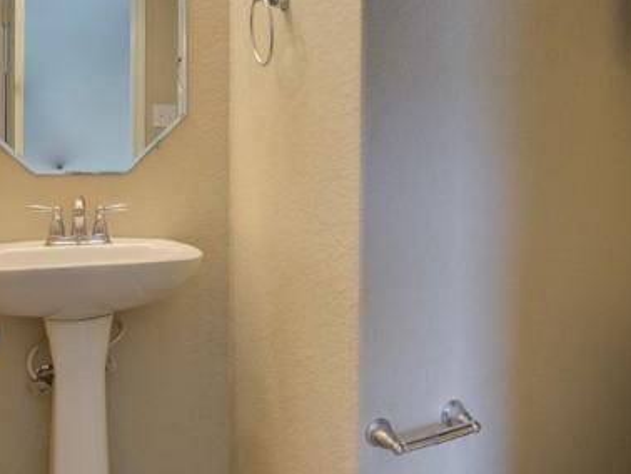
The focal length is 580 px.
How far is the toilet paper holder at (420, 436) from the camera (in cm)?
108.6
